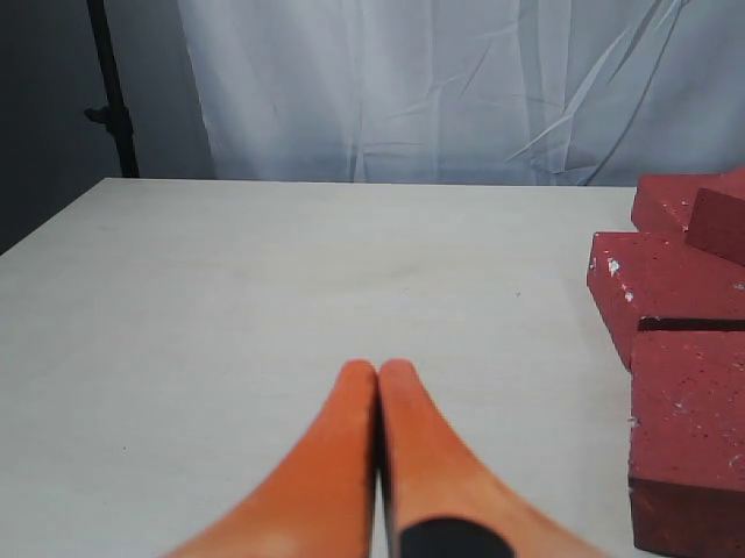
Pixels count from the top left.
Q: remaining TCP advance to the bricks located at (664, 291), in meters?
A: Approximately 0.257 meters
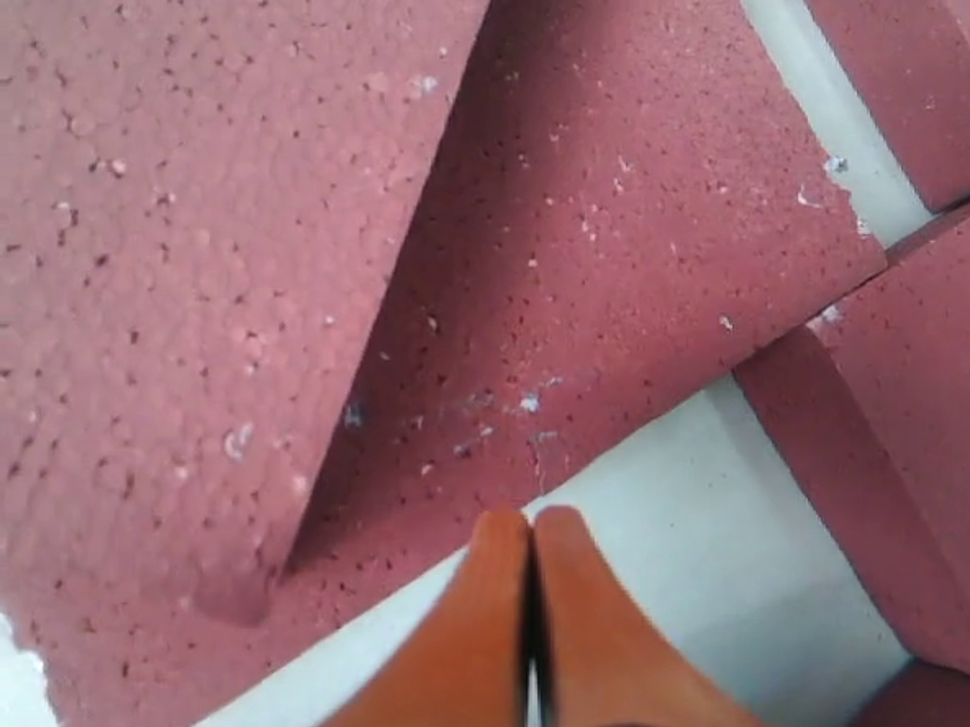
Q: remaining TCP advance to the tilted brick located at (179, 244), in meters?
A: Approximately 0.038 meters
